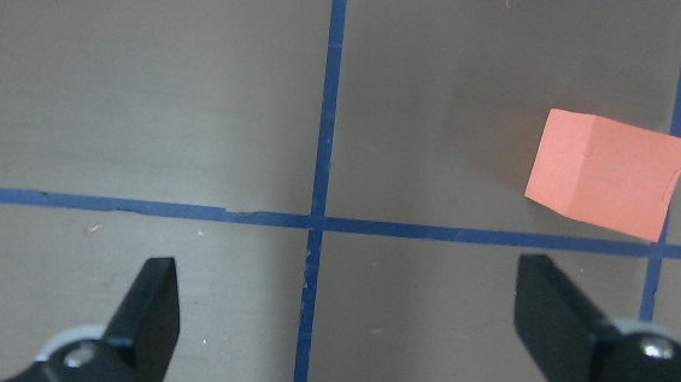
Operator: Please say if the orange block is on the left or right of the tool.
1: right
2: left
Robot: 1
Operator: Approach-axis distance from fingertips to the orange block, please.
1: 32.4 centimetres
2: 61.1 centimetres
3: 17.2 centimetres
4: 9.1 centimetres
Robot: 3
